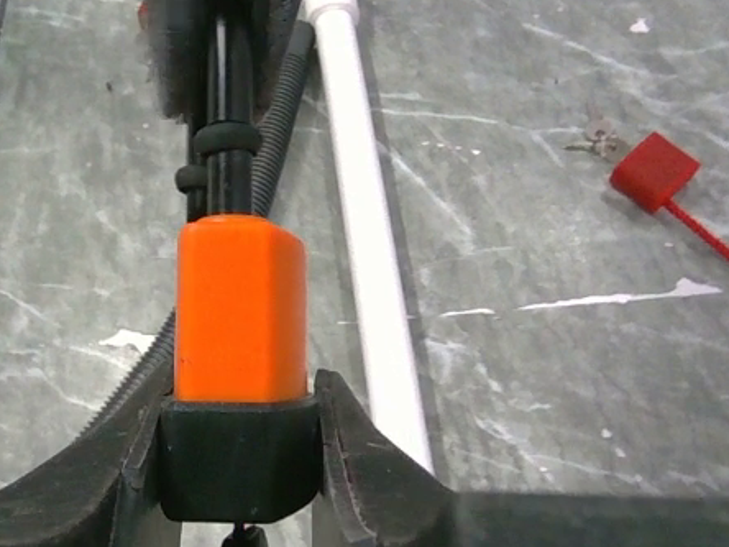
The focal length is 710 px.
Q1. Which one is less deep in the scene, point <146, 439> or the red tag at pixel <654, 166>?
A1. point <146, 439>

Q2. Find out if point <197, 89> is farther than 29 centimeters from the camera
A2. no

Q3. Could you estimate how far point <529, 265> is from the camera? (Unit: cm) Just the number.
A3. 39.8

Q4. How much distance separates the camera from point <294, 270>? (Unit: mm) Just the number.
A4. 119

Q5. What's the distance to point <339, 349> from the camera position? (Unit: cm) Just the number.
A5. 38.2

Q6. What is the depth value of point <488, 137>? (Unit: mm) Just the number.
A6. 436

